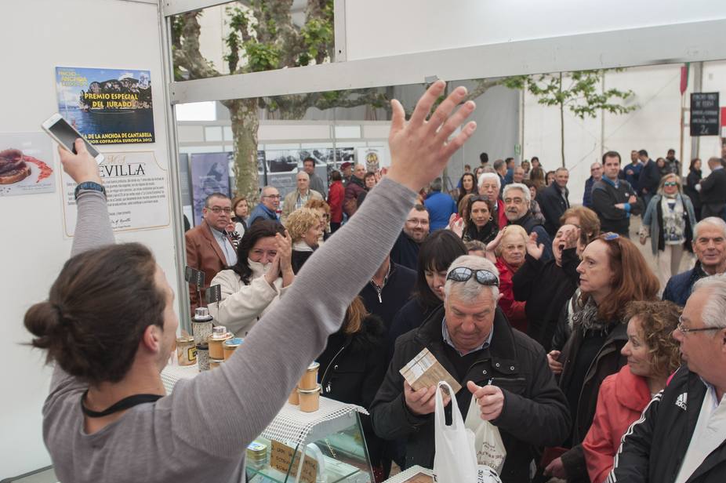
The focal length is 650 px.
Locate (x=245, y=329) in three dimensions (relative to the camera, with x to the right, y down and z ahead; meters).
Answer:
(-0.66, 0.49, 3.66)

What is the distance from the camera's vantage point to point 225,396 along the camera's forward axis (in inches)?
41.6

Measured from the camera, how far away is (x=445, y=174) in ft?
61.1

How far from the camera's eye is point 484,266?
2588 mm

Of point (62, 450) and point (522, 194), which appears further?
point (522, 194)

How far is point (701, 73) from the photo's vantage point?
1753 cm

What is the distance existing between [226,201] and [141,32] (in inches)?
71.2

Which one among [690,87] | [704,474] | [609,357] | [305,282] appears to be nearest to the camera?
[305,282]

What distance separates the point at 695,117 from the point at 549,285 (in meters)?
7.66

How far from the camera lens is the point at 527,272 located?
174 inches

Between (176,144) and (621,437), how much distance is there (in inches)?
111

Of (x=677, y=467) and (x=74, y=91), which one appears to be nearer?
(x=677, y=467)

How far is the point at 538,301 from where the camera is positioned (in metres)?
4.30

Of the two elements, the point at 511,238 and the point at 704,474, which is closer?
the point at 704,474

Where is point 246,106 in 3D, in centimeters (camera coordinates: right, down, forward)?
(-146, -170, 826)

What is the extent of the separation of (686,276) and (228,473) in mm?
3591

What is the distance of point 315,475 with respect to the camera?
97.9 inches

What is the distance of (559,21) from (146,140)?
2.28 m

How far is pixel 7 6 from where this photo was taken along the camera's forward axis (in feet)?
10.1

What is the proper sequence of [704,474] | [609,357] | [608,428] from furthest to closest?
[609,357], [608,428], [704,474]

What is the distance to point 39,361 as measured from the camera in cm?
321

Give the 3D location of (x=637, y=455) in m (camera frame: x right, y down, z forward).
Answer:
(0.90, 0.70, 2.09)

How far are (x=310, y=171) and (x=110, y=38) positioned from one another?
8.09m
